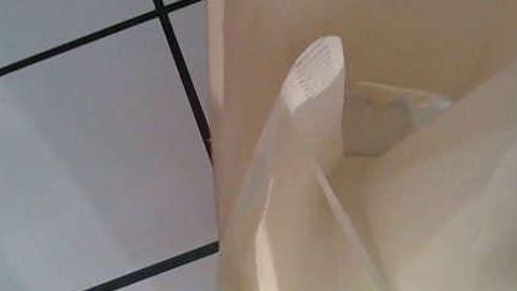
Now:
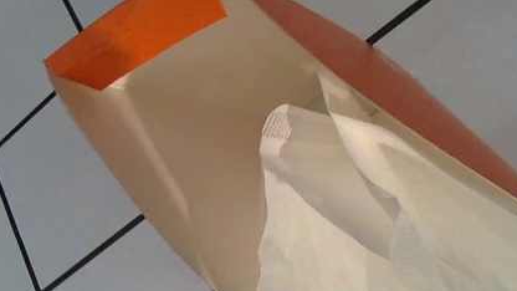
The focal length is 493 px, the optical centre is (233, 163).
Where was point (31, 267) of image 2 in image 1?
out of view
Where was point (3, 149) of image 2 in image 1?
out of view
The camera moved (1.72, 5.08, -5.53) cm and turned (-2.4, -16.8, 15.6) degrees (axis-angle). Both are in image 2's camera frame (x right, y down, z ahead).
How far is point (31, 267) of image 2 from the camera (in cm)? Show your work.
Same point in image 1: out of view, so can't triangulate
Depth ≈ 28.4 cm
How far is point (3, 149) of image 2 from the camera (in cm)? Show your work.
Same point in image 1: out of view, so can't triangulate
Depth ≈ 30.9 cm
